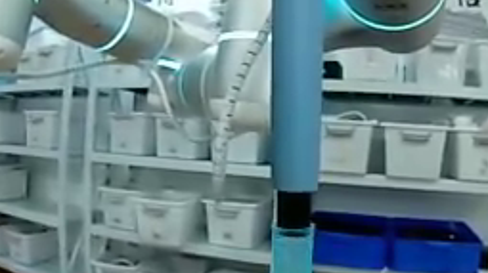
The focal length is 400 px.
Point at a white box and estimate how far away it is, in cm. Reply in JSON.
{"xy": [412, 144], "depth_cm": 165.6}
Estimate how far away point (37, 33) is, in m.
2.49
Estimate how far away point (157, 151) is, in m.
2.10
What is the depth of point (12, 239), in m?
2.31
